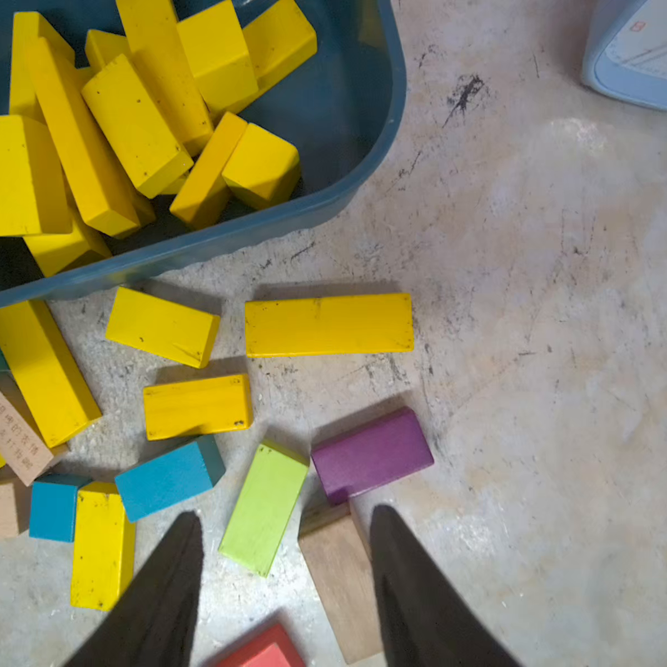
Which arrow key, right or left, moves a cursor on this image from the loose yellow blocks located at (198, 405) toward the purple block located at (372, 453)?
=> right
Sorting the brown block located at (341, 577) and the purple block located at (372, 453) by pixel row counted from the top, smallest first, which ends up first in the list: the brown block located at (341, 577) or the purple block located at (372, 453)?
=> the purple block
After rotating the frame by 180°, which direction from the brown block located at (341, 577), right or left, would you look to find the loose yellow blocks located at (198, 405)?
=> right
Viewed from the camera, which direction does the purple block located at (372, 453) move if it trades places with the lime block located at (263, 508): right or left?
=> left
